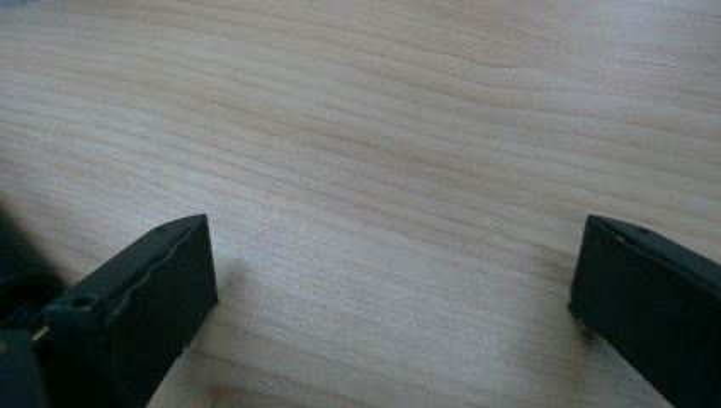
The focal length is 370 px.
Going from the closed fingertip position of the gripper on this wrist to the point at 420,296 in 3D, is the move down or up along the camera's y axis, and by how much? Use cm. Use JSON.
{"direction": "down", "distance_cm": 1.7}

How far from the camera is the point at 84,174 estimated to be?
0.112 meters

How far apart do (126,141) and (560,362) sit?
13.8 centimetres

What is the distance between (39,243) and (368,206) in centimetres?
9.1

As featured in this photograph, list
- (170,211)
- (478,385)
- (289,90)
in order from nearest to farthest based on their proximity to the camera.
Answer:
(478,385), (170,211), (289,90)

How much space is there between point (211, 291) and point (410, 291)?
0.162ft

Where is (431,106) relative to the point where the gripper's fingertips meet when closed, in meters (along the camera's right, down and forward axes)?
(0.015, -0.039, 0.010)

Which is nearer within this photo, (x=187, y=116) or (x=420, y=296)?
(x=420, y=296)

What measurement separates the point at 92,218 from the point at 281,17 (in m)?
0.097

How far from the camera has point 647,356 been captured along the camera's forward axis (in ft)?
0.215

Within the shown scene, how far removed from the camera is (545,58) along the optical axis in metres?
0.132

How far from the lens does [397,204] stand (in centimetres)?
10.6

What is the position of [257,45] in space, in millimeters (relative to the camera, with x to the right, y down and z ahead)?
(-38, -59, 137)

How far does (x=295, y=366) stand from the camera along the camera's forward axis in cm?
8.7

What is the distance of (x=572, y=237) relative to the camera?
101 millimetres

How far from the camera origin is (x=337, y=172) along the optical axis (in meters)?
0.111

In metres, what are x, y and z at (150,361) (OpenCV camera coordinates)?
(-0.035, 0.027, 0.062)

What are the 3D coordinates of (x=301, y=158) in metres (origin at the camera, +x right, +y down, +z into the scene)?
(-0.018, -0.014, 0.113)

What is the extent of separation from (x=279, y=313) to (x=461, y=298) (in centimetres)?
4.6

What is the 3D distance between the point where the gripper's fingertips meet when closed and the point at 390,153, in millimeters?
22

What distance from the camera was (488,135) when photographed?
0.383 ft

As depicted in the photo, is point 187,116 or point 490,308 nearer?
point 490,308

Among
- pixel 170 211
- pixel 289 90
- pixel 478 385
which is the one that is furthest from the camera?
pixel 289 90

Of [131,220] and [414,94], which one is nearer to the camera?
[131,220]

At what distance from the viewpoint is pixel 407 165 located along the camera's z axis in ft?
0.368

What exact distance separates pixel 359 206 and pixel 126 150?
76 millimetres

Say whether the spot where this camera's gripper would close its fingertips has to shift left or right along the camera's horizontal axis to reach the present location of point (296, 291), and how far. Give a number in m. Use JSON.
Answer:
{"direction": "left", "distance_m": 0.025}
